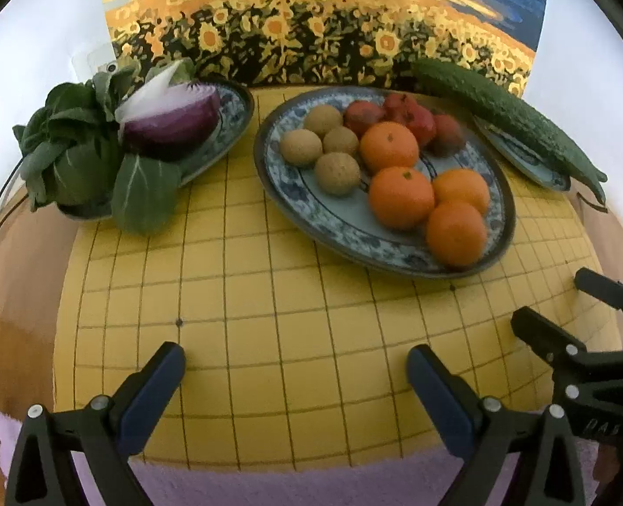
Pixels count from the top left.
Would the cut red onion near (172,119) be more than 6 cm from the camera in this shot?
=> Yes.
What's the distance from my viewpoint to the surface at (224,388)? A rough figure will do. Reply in plain English.
=> 10 cm or so.
What is the Euclidean distance between the large blue-patterned oval plate near (350,229) and the cut red onion near (172,119)? A rough figure will do. Reply in plain English.
=> 11 cm or so.
Camera distance of the large blue-patterned oval plate near (350,229)? A rough figure will do. Reply in plain English.
=> The depth is 14 cm.
How far is the surface at (194,120) from where the picture was taken? A rough figure will do. Reply in plain English.
=> Its depth is about 13 cm.
